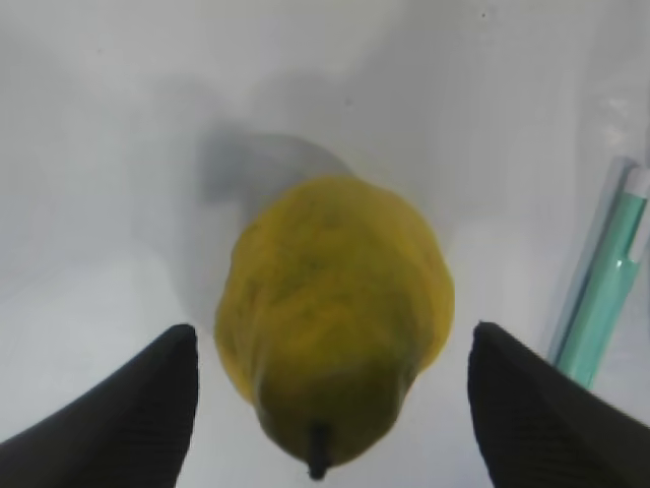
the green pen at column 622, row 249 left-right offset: Right by 11.3 cm
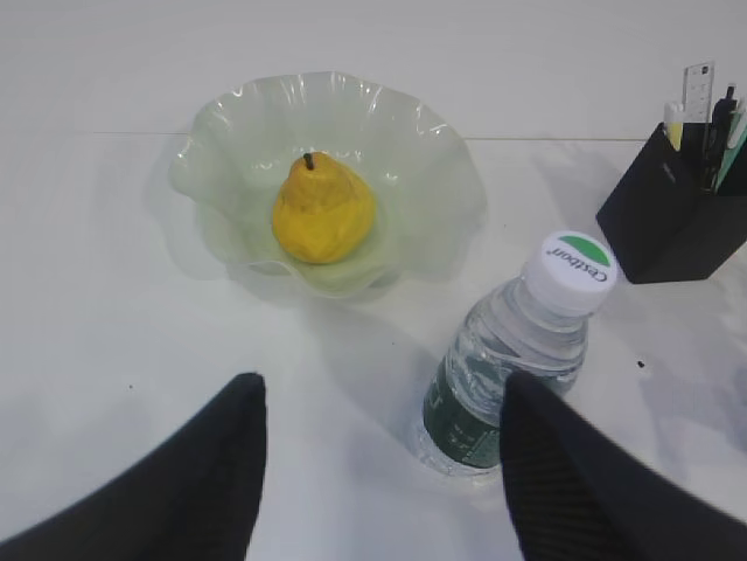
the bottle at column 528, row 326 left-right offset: Right by 6.1 cm
